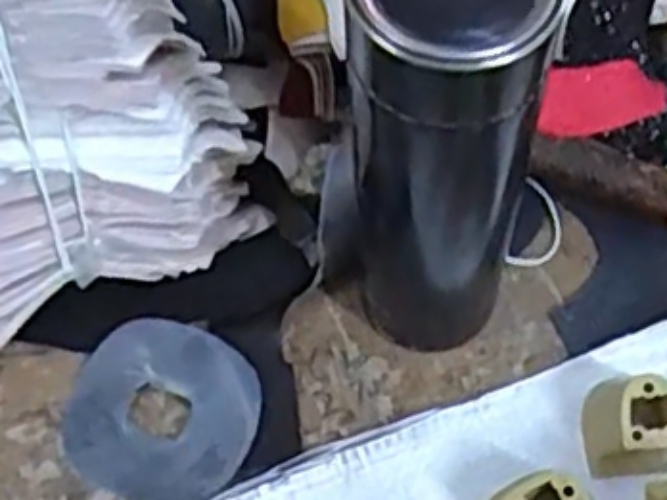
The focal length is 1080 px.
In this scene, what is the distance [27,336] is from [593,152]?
273 millimetres

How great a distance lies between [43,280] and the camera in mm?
477

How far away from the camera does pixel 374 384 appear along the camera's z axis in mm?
486

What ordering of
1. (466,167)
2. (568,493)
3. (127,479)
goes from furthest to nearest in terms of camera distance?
(127,479)
(568,493)
(466,167)

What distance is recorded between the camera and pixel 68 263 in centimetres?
47.7

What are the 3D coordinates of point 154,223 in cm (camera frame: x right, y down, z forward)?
(-7.7, -1.1, 47.2)

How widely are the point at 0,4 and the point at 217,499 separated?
212 millimetres

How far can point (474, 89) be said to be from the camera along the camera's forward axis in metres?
0.305

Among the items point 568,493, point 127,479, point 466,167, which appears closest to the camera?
point 466,167

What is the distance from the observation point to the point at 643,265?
19.75 inches

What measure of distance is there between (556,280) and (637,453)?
0.093 meters

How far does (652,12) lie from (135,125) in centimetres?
25.8

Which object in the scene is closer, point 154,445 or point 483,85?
point 483,85

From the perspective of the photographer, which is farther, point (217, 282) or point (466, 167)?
point (217, 282)

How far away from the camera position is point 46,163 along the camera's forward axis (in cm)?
44.6

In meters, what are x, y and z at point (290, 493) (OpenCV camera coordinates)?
(-0.018, 0.102, 0.452)

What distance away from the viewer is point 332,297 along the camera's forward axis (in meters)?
0.507

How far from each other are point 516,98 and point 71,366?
0.269 meters

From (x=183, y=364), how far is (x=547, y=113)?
212 millimetres

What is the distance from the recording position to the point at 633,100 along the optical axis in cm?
52.4

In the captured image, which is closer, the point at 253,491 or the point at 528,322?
the point at 253,491

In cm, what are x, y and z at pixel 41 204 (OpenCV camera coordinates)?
(-12.0, -1.9, 45.7)

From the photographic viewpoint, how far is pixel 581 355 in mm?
484
